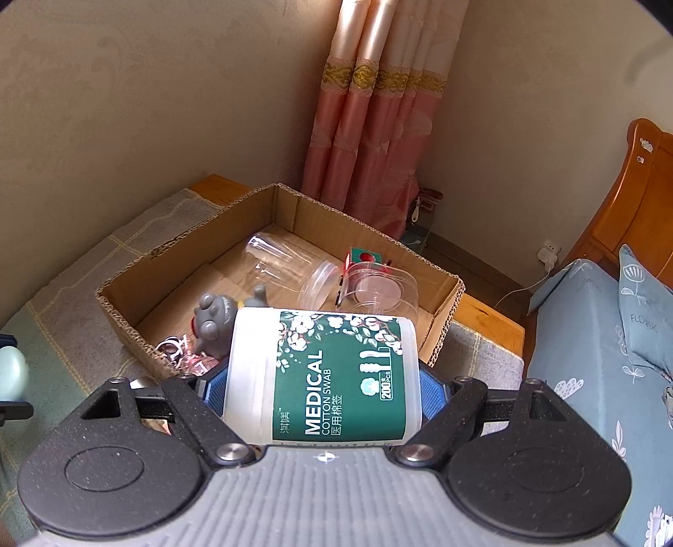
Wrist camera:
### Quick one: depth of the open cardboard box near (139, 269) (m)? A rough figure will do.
about 0.24 m

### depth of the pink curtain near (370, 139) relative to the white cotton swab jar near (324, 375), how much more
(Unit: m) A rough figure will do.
about 0.55 m

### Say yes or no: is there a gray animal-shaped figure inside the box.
Yes, there is one.

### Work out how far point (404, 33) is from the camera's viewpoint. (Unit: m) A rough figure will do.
about 0.48 m

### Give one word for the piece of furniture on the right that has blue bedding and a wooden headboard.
Bed

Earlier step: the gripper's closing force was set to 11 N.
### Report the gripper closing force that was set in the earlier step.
11 N

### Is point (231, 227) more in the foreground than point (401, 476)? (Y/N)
N

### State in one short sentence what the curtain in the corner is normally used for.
It is used to cover a window or opening and block light.

